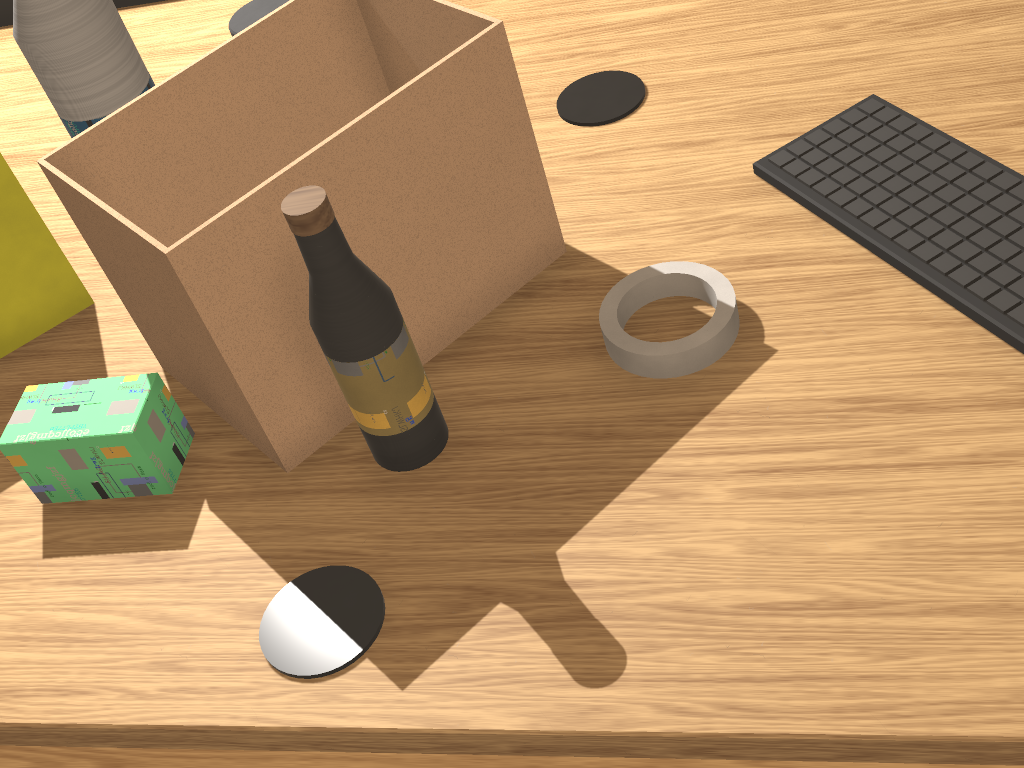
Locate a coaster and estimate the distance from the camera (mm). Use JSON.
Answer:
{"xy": [322, 622], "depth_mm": 875}

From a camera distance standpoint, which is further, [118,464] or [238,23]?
[238,23]

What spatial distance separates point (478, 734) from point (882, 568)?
26.8 cm

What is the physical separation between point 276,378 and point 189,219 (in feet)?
0.672

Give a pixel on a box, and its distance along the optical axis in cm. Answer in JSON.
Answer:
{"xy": [98, 439], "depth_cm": 96.5}

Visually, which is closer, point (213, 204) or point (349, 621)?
point (349, 621)

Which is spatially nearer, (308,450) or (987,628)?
(987,628)

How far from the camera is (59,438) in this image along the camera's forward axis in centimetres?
97.0

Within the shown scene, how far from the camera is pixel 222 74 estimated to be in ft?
3.393

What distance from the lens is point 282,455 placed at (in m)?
0.978

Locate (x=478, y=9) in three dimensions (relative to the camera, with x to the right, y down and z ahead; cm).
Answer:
(-3.7, -40.9, 142.3)

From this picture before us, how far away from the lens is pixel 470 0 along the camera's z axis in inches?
56.77

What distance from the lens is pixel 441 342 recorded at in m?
1.041

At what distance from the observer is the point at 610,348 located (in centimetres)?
97.9

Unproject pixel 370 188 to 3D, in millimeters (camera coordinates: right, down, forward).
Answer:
(-101, -139, 928)

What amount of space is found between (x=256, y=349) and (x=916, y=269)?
0.484m

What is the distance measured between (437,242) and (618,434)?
0.204 metres

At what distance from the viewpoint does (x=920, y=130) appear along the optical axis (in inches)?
41.92

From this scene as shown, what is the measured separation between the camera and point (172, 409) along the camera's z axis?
1015 millimetres
